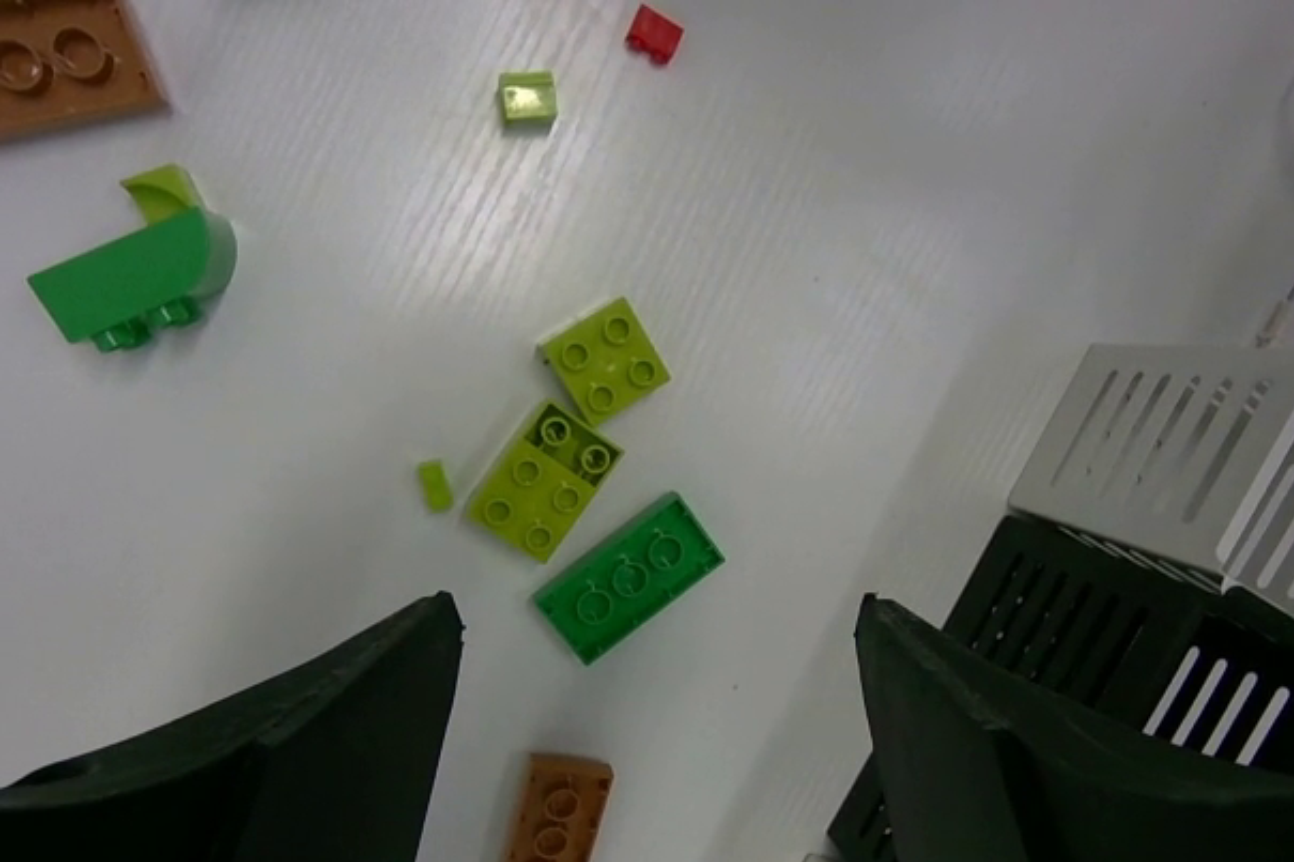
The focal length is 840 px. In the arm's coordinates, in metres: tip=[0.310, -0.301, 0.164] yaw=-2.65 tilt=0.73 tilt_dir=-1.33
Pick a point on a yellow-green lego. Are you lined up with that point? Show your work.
Yellow-green lego: pixel (529, 501)
Going straight down, the gripper lands at: (581, 503)
Offset right in the picture ≈ -0.017 m
Offset up in the picture ≈ 0.001 m
Picture right, in the arm's axes = (cos(yaw), sin(yaw)) = (cos(-2.65), sin(-2.65)) = (-0.882, -0.472)
Picture up, in the arm's axes = (-sin(yaw), cos(yaw)) = (0.472, -0.882)
Move = offset right × picture right + offset up × picture up = -0.017 × (-0.882, -0.472) + 0.001 × (0.472, -0.882) = (0.015, 0.007) m
New position = tip + move = (0.310, -0.301) + (0.015, 0.007) = (0.325, -0.294) m
Length of the move = √(0.015² + 0.007²) = 0.017 m
Lined up (within 0.02 m)? 0.017 < 0.02, so yes
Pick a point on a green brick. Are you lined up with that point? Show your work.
Green brick: pixel (657, 555)
Going straight down, the gripper lands at: (581, 503)
Offset right in the picture ≈ 0.028 m
Offset up in the picture ≈ -0.022 m
Picture right, in the arm's axes = (cos(yaw), sin(yaw)) = (cos(-2.65), sin(-2.65)) = (-0.882, -0.472)
Picture up, in the arm's axes = (-sin(yaw), cos(yaw)) = (0.472, -0.882)
Move = offset right × picture right + offset up × picture up = 0.028 × (-0.882, -0.472) + (-0.022) × (0.472, -0.882) = (-0.035, 0.006) m
New position = tip + move = (0.310, -0.301) + (-0.035, 0.006) = (0.275, -0.295) m
Length of the move = √((-0.035)² + 0.006²) = 0.036 m
Lined up (within 0.02 m)? 0.036 ≥ 0.02, so no
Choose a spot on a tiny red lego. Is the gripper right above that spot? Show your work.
Tiny red lego: pixel (653, 33)
Going straight down, the gripper lands at: (581, 503)
Offset right in the picture ≈ 0.027 m
Offset up in the picture ≈ 0.151 m
Picture right, in the arm's axes = (cos(yaw), sin(yaw)) = (cos(-2.65), sin(-2.65)) = (-0.882, -0.472)
Picture up, in the arm's axes = (-sin(yaw), cos(yaw)) = (0.472, -0.882)
Move = offset right × picture right + offset up × picture up = 0.027 × (-0.882, -0.472) + 0.151 × (0.472, -0.882) = (0.047, -0.146) m
New position = tip + move = (0.310, -0.301) + (0.047, -0.146) = (0.357, -0.447) m
Length of the move = √(0.047² + (-0.146)²) = 0.153 m
Lined up (within 0.02 m)? 0.153 ≥ 0.02, so no
